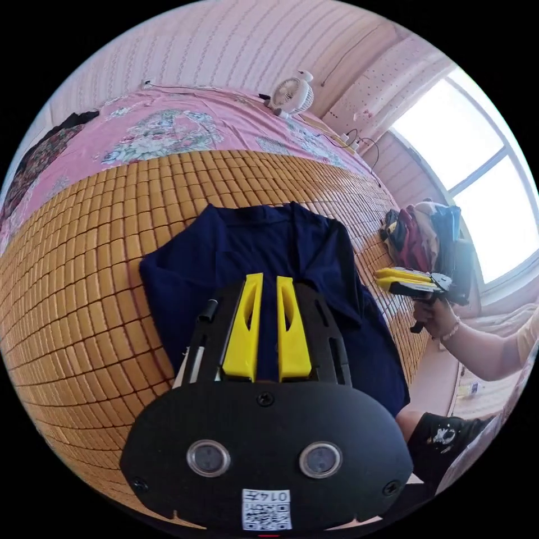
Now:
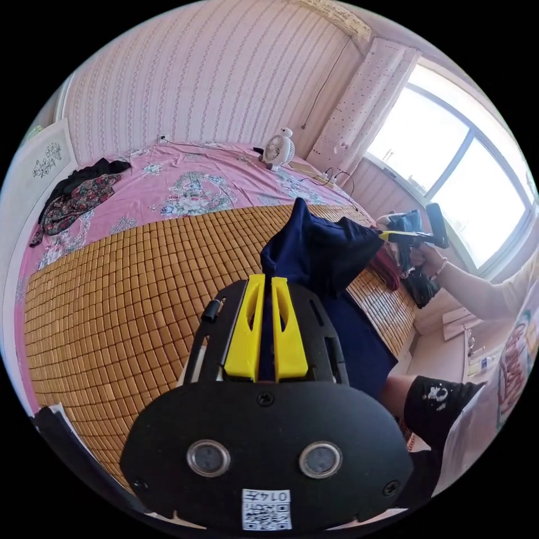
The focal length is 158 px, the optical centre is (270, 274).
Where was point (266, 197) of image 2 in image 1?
[270, 142]
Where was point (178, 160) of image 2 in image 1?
[156, 100]
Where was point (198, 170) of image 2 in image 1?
[177, 107]
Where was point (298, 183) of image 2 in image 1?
[314, 137]
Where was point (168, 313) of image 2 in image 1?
[79, 352]
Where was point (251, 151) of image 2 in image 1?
[255, 97]
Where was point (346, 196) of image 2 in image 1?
[367, 167]
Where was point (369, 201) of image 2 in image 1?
[390, 179]
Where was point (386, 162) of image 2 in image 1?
[412, 143]
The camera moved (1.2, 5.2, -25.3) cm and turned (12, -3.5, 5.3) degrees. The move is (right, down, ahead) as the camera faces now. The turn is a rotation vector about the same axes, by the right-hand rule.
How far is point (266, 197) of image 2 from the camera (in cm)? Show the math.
Same point in image 1: (270, 142)
Lens distortion: too large to triangulate
Depth ≈ 76.6 cm
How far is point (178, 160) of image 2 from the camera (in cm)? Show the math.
Same point in image 1: (156, 100)
Lens distortion: too large to triangulate
Depth ≈ 78.0 cm
